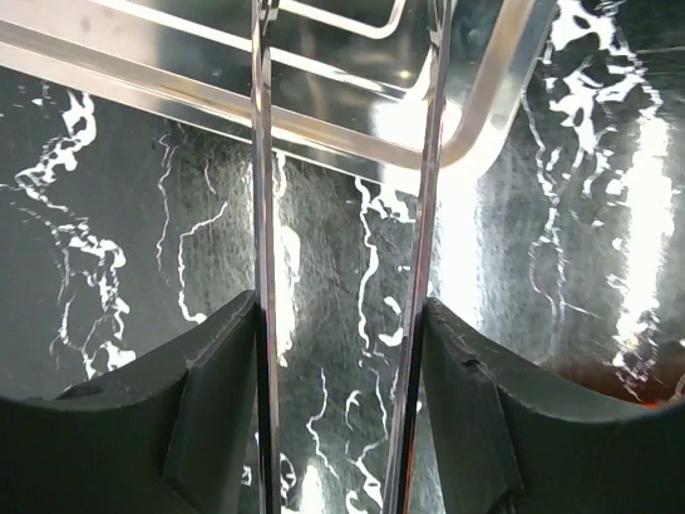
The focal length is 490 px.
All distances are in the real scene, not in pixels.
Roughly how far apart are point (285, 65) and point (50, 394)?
244mm

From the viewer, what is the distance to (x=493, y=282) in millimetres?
265

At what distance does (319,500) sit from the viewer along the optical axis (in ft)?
1.054

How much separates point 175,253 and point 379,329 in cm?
12.1

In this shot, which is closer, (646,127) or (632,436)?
(632,436)

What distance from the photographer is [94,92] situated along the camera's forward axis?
0.231 m

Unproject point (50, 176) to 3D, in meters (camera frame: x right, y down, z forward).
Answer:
(-0.154, -0.043, 0.257)

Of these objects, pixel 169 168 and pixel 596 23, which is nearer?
pixel 596 23

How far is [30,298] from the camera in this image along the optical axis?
0.282m

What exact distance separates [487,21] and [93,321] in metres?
0.264

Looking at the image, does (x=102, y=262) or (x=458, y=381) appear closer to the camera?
(x=458, y=381)

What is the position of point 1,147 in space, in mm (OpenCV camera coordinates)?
(-178, -57, 253)

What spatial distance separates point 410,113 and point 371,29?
0.141 ft

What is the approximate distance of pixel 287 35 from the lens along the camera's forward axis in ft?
0.747

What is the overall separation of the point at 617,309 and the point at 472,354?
21.0cm

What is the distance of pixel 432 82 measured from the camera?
0.761ft

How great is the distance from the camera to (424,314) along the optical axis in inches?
5.51

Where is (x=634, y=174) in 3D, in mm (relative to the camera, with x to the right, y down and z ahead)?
(147, -41, 242)

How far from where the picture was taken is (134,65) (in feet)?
0.764

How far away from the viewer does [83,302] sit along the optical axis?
0.281m

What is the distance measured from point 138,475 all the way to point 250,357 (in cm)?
6.6

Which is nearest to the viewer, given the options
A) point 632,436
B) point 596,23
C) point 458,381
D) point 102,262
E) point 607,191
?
point 632,436

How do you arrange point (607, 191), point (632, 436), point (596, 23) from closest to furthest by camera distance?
point (632, 436), point (596, 23), point (607, 191)
